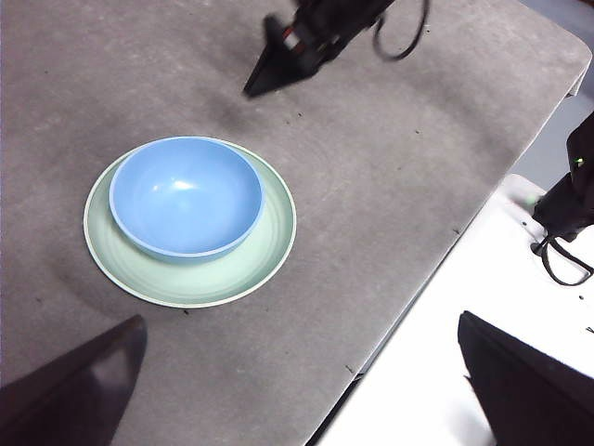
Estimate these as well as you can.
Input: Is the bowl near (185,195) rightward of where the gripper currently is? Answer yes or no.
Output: No
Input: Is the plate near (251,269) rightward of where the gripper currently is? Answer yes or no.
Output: No
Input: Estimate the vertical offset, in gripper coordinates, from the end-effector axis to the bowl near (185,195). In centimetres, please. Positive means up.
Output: -5.6
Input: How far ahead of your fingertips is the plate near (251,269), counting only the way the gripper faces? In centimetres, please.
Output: 26.9
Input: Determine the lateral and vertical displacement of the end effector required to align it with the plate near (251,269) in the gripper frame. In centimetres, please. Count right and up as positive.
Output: -5.3, -11.8
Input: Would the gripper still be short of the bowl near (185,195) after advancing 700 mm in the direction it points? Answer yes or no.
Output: No
